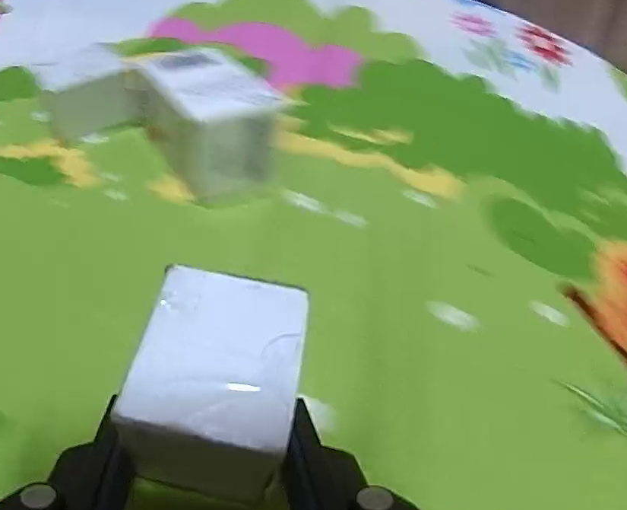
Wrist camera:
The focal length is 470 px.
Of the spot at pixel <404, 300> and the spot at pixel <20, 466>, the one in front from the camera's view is the spot at pixel <20, 466>.
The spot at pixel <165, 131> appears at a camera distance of 0.183 m.
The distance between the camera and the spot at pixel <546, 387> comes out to 0.153 m.
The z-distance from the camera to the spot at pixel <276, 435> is 0.082 m.
